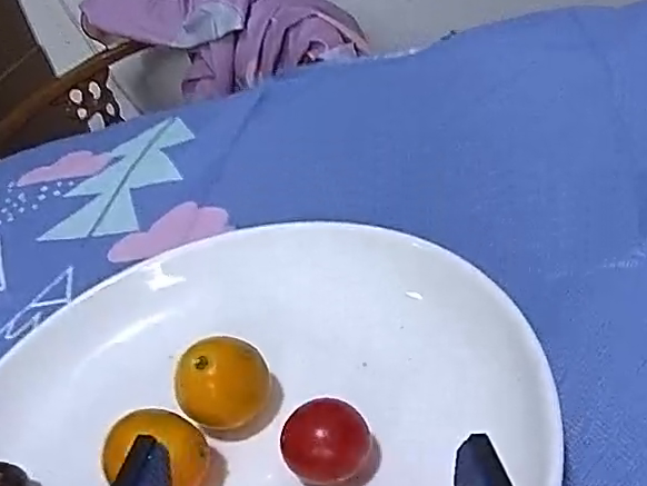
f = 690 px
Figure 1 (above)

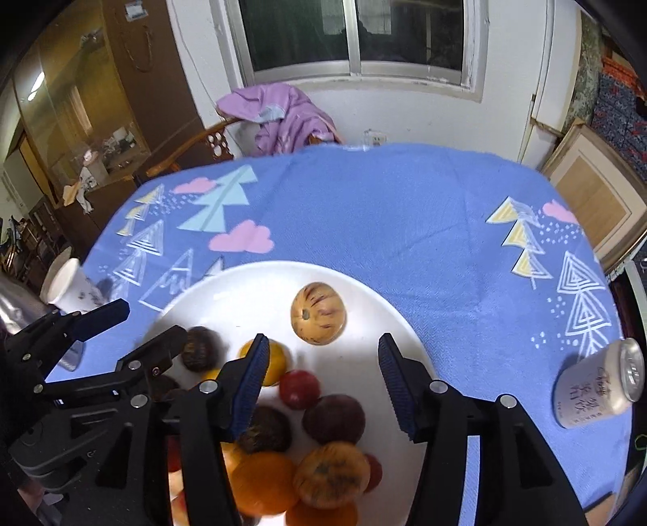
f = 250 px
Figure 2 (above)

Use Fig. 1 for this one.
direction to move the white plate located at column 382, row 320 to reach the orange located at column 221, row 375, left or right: left
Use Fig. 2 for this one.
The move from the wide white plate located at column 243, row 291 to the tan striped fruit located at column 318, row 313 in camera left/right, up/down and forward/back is 68 mm to the right, 13 mm down and 40 mm back.
